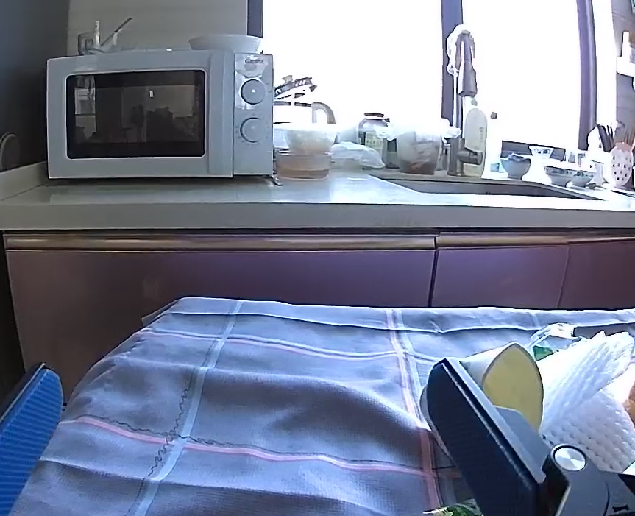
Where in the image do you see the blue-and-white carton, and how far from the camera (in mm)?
I don't see any blue-and-white carton in this image.
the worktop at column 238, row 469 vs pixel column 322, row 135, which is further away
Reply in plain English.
Between the worktop at column 238, row 469 and pixel column 322, row 135, the object deeper in the scene is pixel column 322, row 135.
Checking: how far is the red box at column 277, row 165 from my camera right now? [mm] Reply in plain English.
This photo doesn't show any red box.
